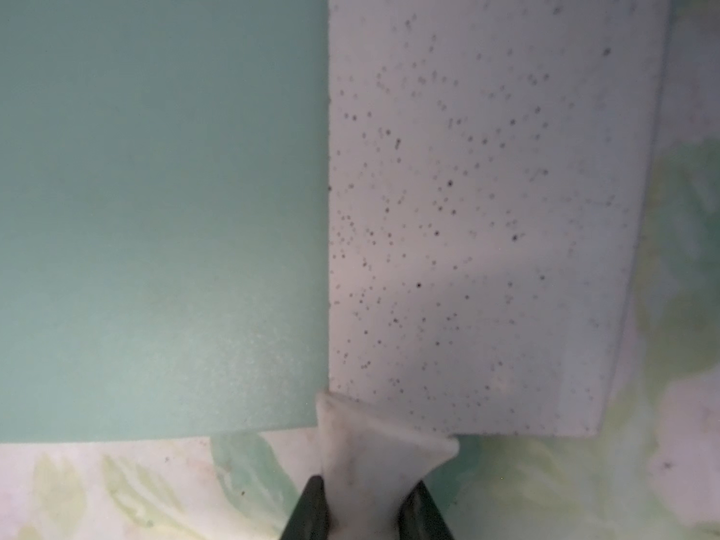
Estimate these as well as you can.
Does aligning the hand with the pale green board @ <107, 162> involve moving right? No
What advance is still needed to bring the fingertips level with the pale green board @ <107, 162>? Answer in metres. 0.025 metres
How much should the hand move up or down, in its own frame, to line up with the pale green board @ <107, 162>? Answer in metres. Up by 0.080 metres
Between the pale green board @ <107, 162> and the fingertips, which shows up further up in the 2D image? The pale green board @ <107, 162>
